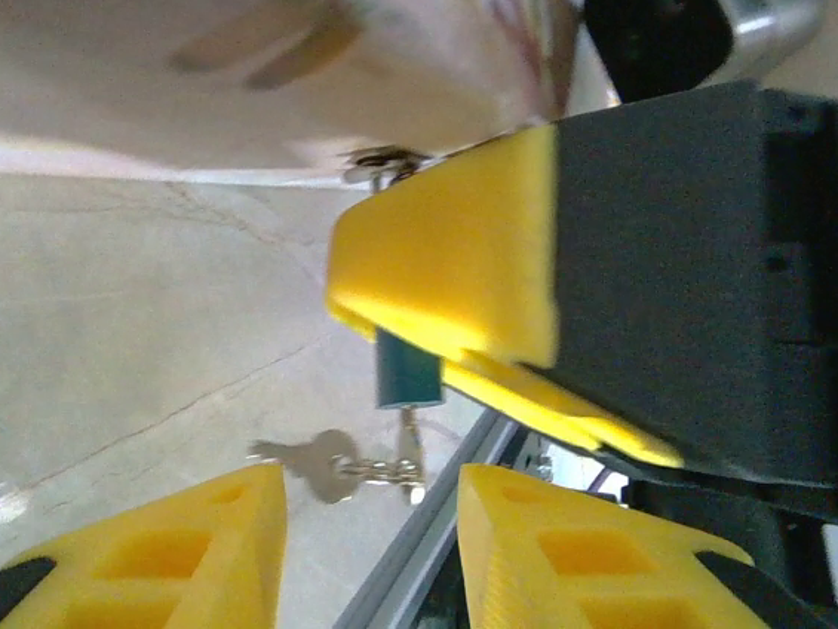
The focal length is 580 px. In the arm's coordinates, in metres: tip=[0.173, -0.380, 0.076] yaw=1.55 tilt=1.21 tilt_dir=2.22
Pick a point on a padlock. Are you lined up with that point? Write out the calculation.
Padlock: pixel (405, 367)
Spot straight below the gripper: (110, 469)
Gap right in the image ≈ 0.008 m
Gap up in the image ≈ 0.020 m
Image right, in the arm's axes = (cos(yaw), sin(yaw)) = (cos(1.55), sin(1.55)) = (0.021, 1.000)
Image up, in the arm's axes = (-sin(yaw), cos(yaw)) = (-1.000, 0.021)
Move = gap right · image right + gap up · image up = 0.008 · (0.021, 1.000) + 0.020 · (-1.000, 0.021) = (-0.020, 0.008) m
New position = tip + move = (0.173, -0.380) + (-0.020, 0.008) = (0.153, -0.372) m
Length of the move = √((-0.020)² + 0.008²) = 0.022 m
Lined up (within 0.02 m)? 0.022 ≥ 0.02, so no
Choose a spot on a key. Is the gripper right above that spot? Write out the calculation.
Key: pixel (315, 460)
Spot straight below the gripper: (110, 469)
Gap right in the image ≈ 0.077 m
Gap up in the image ≈ -0.008 m
Image right, in the arm's axes = (cos(yaw), sin(yaw)) = (cos(1.55), sin(1.55)) = (0.021, 1.000)
Image up, in the arm's axes = (-sin(yaw), cos(yaw)) = (-1.000, 0.021)
Move = gap right · image right + gap up · image up = 0.077 · (0.021, 1.000) + (-0.008) · (-1.000, 0.021) = (0.010, 0.077) m
New position = tip + move = (0.173, -0.380) + (0.010, 0.077) = (0.183, -0.303) m
Length of the move = √(0.010² + 0.077²) = 0.078 m
Lined up (within 0.02 m)? 0.078 ≥ 0.02, so no
